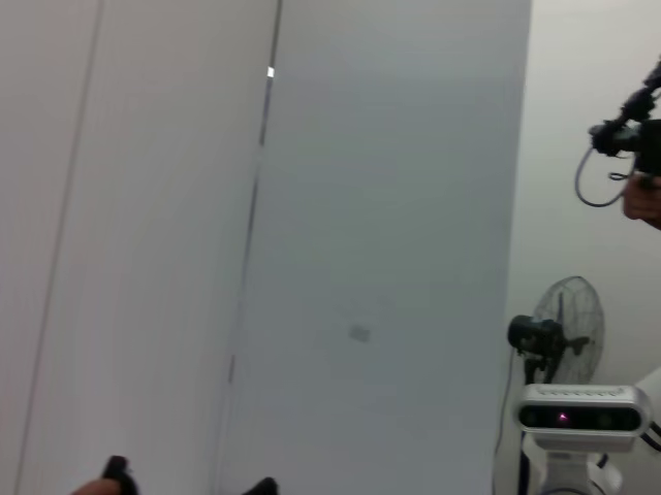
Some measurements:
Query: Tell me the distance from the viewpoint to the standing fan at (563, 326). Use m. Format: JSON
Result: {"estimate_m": 2.660}
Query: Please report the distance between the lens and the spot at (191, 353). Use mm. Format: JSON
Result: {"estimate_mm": 850}
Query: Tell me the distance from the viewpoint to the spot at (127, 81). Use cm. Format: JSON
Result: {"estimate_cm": 70.2}
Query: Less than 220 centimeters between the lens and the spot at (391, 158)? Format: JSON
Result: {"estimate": true}
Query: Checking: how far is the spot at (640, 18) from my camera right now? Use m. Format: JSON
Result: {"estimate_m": 2.708}
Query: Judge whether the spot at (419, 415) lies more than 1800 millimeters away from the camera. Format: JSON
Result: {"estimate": false}
